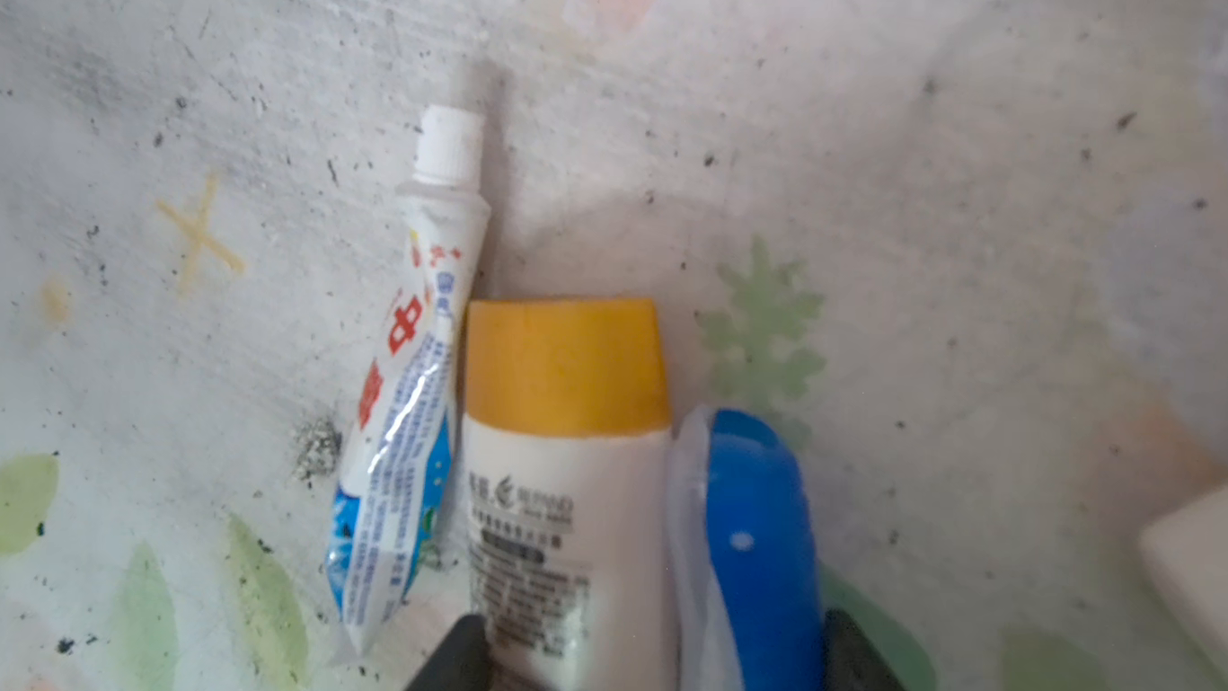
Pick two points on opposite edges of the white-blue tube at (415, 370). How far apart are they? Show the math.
Real size ≈ 10.3 cm
Edge pixels: (356, 652), (471, 109)
Size in pixels = sqrt((471 - 356)^2 + (652 - 109)^2) = 555 px
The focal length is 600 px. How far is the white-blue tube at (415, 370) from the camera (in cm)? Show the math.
Distance from the camera = focal length * real size / size in pixels = 600 * 10.3 / 555 = 11.1 cm
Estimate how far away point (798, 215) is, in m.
0.099
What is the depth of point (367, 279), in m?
0.132
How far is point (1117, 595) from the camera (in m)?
0.089
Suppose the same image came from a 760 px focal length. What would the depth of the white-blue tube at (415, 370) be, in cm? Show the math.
Distance from the camera = focal length * real size / size in pixels = 760 * 10.3 / 555 = 14.1 cm
